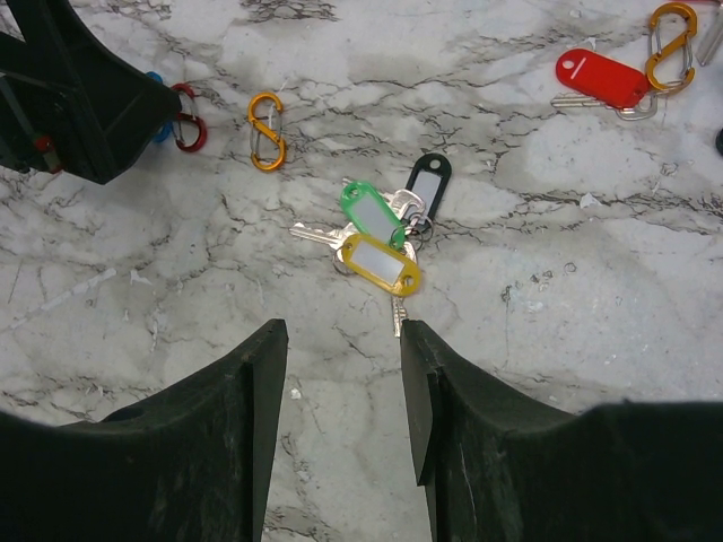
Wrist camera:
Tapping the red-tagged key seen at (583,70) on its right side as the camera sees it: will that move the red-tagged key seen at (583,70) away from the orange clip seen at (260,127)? No
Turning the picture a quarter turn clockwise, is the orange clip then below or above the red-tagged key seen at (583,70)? Above
